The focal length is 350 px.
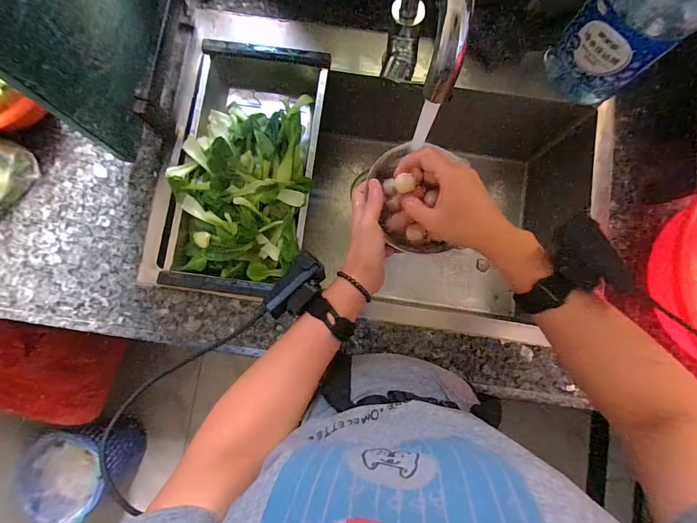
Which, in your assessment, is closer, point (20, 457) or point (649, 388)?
point (649, 388)

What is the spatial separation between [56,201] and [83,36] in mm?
264

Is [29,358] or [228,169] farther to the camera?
[29,358]

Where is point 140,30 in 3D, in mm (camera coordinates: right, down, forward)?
(-265, -294, 452)

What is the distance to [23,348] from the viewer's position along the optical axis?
0.765 meters

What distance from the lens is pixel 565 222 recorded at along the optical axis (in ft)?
1.854

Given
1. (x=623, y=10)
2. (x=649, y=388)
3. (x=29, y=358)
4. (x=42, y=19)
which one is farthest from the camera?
(x=29, y=358)

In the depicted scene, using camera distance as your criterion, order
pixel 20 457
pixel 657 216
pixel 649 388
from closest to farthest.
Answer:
pixel 649 388
pixel 657 216
pixel 20 457

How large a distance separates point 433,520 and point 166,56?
0.610 m

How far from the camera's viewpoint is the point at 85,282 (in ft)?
1.712

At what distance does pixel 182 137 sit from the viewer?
0.547m

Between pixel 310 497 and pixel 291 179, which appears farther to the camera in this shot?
pixel 291 179

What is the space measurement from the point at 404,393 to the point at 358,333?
16.2cm

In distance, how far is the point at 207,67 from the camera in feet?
1.808

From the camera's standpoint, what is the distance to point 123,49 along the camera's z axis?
438 millimetres

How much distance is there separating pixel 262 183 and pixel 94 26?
248mm

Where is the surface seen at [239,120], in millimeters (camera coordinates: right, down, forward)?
(-166, -215, 542)

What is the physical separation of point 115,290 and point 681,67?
33.80 inches

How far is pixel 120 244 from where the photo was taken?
0.529 metres

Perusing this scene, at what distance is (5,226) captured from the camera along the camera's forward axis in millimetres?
525

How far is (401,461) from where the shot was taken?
0.220 m

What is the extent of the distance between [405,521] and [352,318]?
8.58 inches

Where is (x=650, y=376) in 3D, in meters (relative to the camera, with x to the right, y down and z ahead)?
(0.241, 0.092, 0.281)
